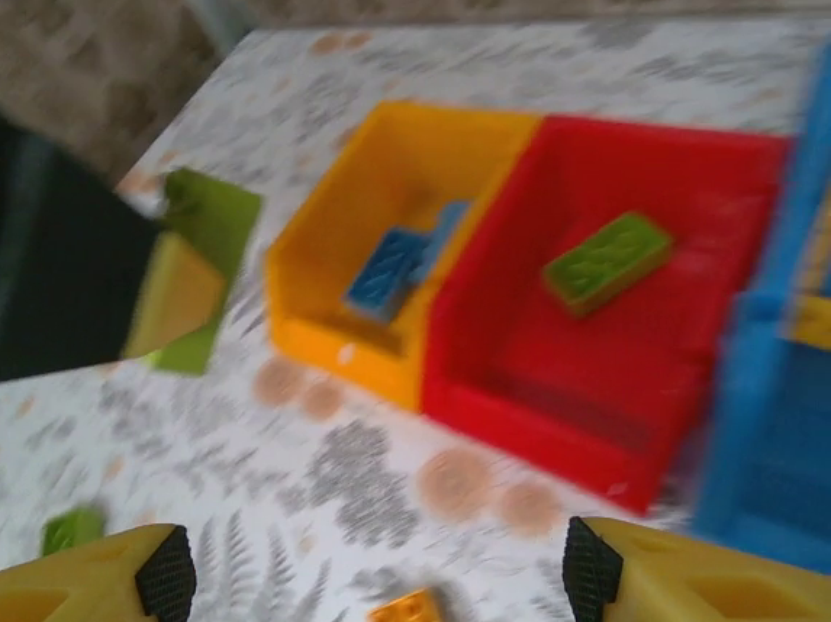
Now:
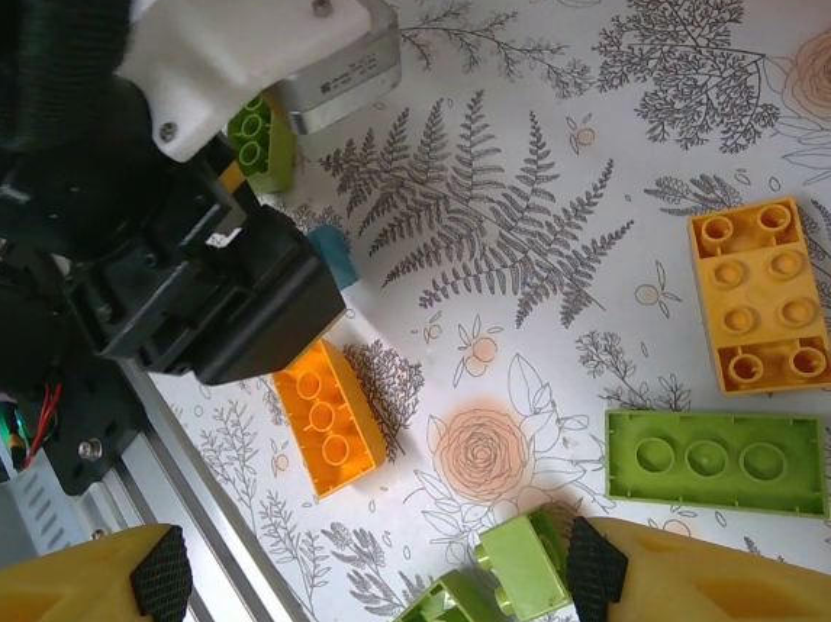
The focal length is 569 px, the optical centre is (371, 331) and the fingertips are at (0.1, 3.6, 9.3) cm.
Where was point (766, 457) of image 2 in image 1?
out of view
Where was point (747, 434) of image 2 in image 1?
out of view
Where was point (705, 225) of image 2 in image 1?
[375, 618]
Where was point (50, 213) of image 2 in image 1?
out of view
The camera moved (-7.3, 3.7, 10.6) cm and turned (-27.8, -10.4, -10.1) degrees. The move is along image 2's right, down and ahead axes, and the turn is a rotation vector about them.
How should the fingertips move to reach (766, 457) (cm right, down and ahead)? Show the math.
Same point in image 1: out of view, so can't triangulate
Depth ≈ 18.4 cm
Right of the camera ≈ 13.0 cm
Down from the camera ≈ 4.1 cm
Offset = (right, down, depth) − fingertips = (13.0, 4.1, 18.4) − (0.1, 3.6, 9.3) = (12.9, 0.5, 9.1) cm
Would closing now pinch that exact spot? no
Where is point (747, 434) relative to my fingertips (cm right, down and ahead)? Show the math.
Same point in image 1: out of view, so can't triangulate
Depth ≈ 18.7 cm
Right of the camera ≈ 12.6 cm
Down from the camera ≈ 3.4 cm
Offset = (right, down, depth) − fingertips = (12.6, 3.4, 18.7) − (0.1, 3.6, 9.3) = (12.5, -0.2, 9.4) cm
Would closing now pinch that exact spot? no
